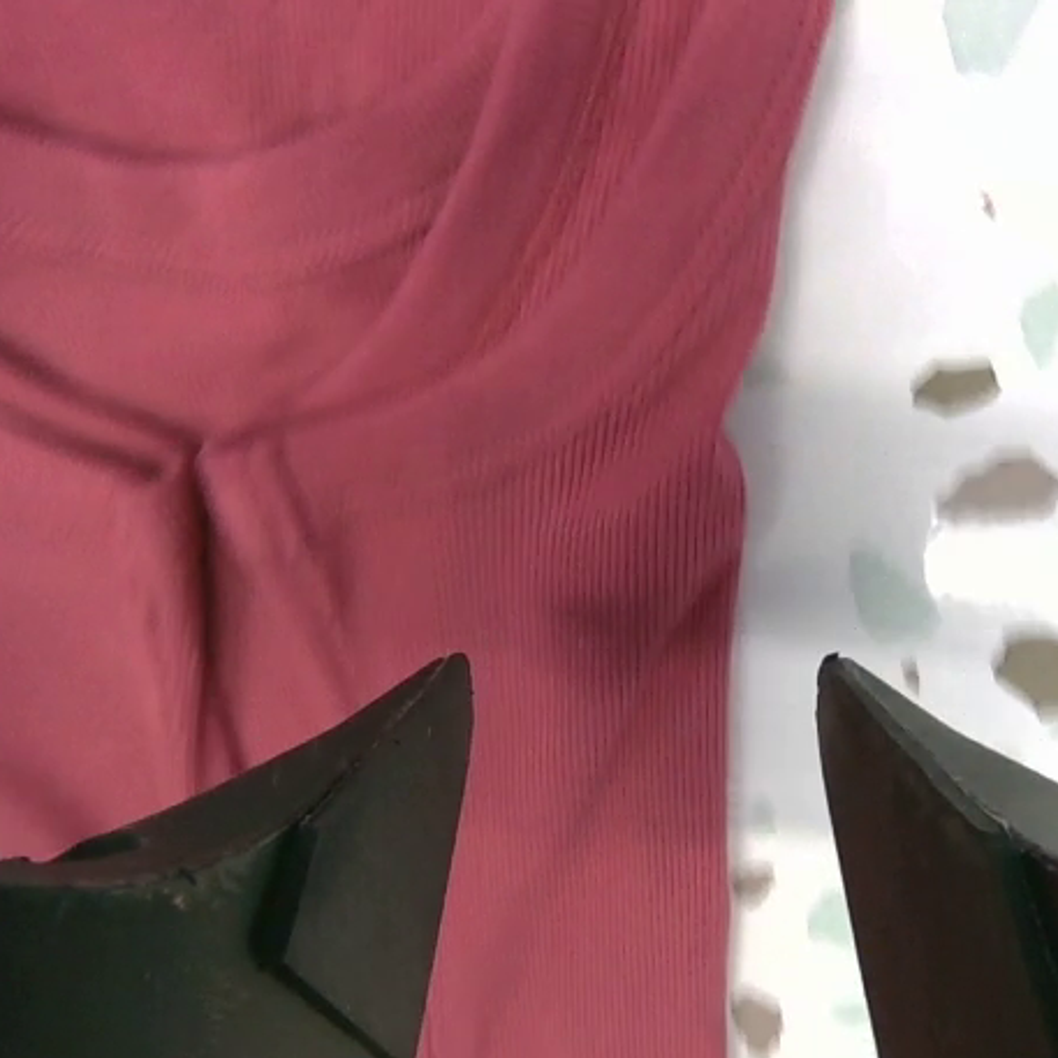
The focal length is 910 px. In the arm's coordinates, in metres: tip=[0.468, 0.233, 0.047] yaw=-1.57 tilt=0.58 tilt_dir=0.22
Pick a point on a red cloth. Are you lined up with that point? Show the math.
Red cloth: at (325, 325)
Where the gripper would land: (661, 626)
Error right in the image ≈ -0.062 m
Error up in the image ≈ 0.055 m
Image right, in the arm's axes = (cos(yaw), sin(yaw)) = (cos(-1.57), sin(-1.57)) = (0.001, -1.000)
Image up, in the arm's axes = (-sin(yaw), cos(yaw)) = (1.000, 0.001)
Move = error right × image right + error up × image up = -0.062 × (0.001, -1.000) + 0.055 × (1.000, 0.001) = (0.055, 0.062) m
Target = tip + move = (0.468, 0.233) + (0.055, 0.062) = (0.523, 0.295) m
Length of the move = √(0.055² + 0.062²) = 0.083 m
Lined up (within 0.02 m)? 0.083 ≥ 0.02, so no
